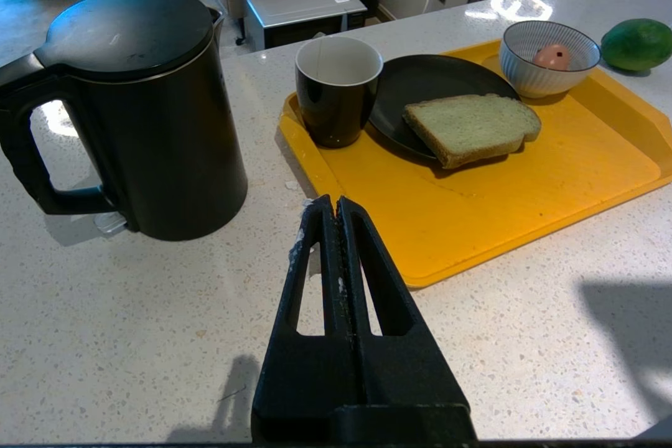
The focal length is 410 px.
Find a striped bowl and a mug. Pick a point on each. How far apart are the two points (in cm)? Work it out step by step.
Striped bowl: pixel (537, 81), depth ~ 49.5 cm
Mug: pixel (338, 63), depth ~ 45.5 cm
Difference in the image plane ~ 24.9 cm
Depth difference = 49.5 - 45.5 = 4.0 cm
Straight-line distance = sqrt(difference in the image plane**2 + depth difference**2) = sqrt(24.9**2 + 4.0**2) = 25.2 cm
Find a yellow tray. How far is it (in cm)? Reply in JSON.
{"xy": [455, 216], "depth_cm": 42.6}
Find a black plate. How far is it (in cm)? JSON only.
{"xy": [422, 76], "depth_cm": 54.5}
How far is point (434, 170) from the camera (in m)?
0.462
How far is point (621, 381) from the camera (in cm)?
33.3
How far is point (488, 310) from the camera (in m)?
0.367
